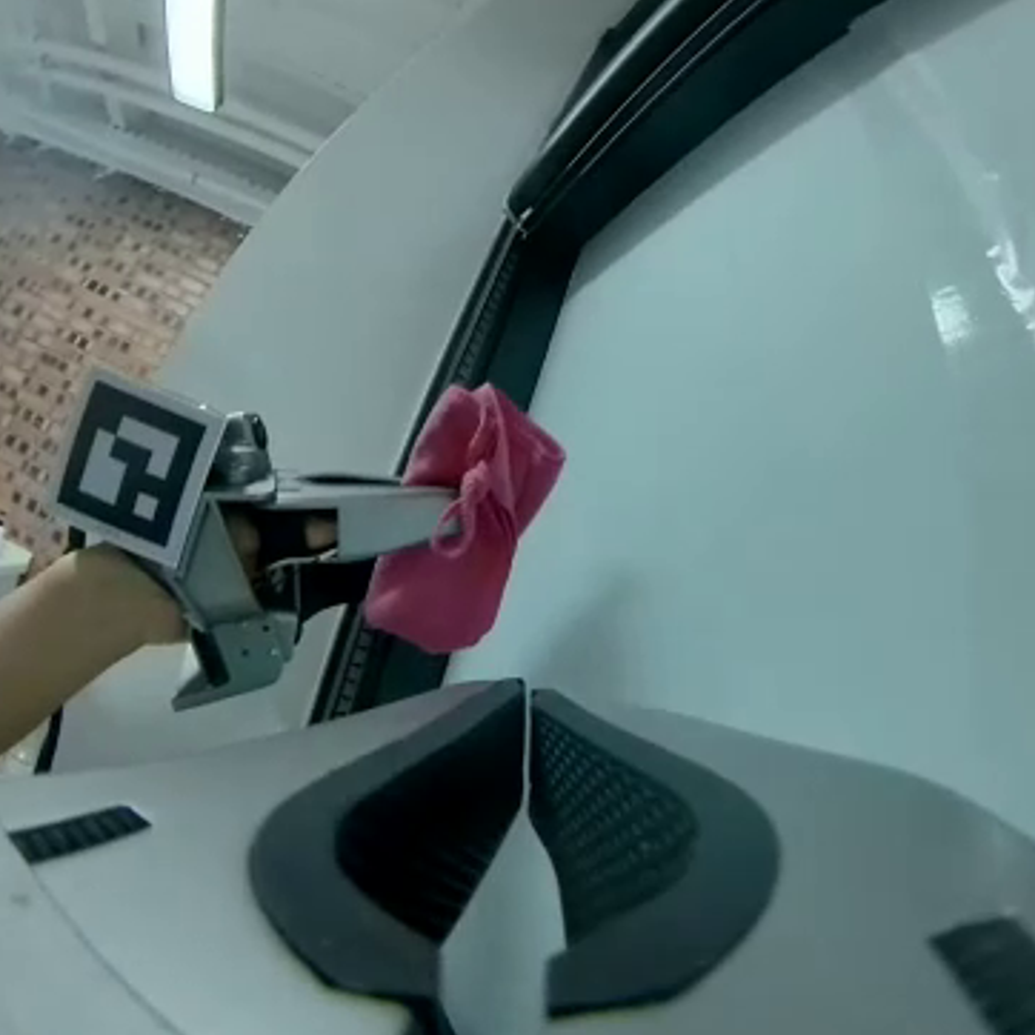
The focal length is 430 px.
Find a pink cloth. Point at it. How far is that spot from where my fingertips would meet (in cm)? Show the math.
Where the fingertips would meet: at (504, 674), depth: about 10.7 cm
Pink cloth: at (436, 596), depth: about 22.1 cm
Ahead = object depth - fingertip depth = 22.1 - 10.7 = 11.4 cm
Right of the fingertips: about -4.3 cm
Down from the fingertips: about 1.3 cm
Straight-line distance = sqrt(ahead^2 + right^2 + down^2) = sqrt(11.4^2 + (-4.3)^2 + 1.3^2) = 12.3 cm
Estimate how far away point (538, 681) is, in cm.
26.1
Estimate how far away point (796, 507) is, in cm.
16.1
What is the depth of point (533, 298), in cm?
48.9
